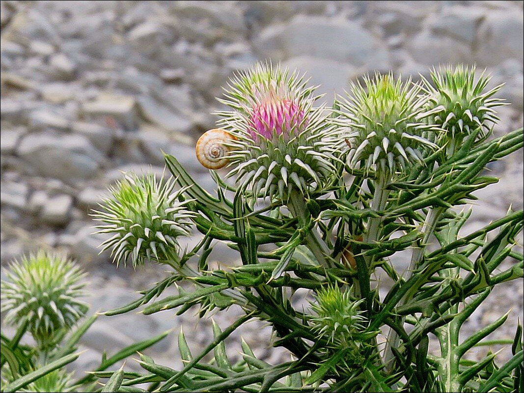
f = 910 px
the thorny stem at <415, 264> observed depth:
331 mm.
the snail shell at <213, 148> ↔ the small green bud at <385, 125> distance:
59 mm.
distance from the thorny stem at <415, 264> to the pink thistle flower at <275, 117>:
76 mm.
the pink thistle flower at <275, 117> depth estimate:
308 mm.
